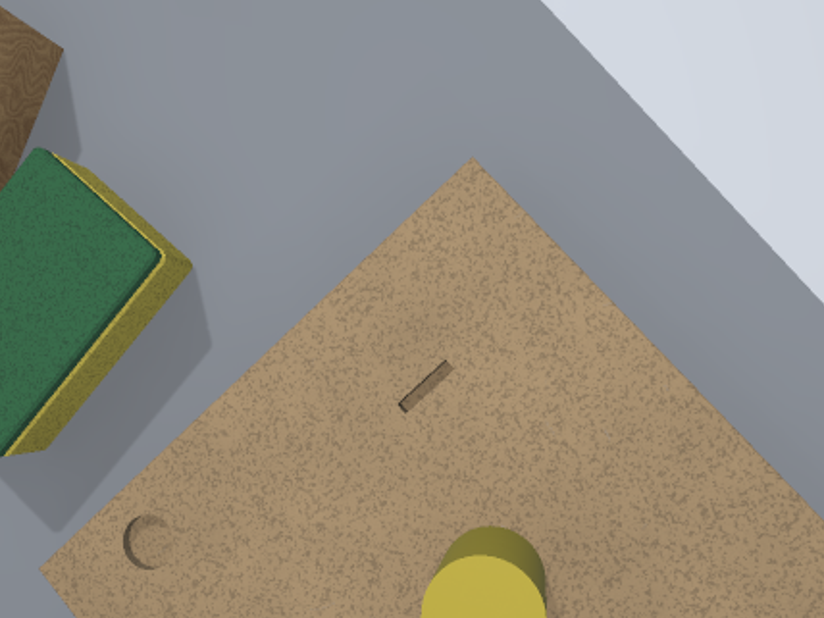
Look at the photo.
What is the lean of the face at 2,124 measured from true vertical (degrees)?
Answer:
0 degrees
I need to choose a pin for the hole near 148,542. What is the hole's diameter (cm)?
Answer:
1.8 centimeters
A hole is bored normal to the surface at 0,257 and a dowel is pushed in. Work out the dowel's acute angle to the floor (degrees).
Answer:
90 degrees
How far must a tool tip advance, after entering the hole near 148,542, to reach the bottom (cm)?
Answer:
0.4 centimeters
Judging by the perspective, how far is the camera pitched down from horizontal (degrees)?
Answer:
80 degrees
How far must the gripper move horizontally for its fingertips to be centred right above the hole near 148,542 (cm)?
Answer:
10.4 centimeters
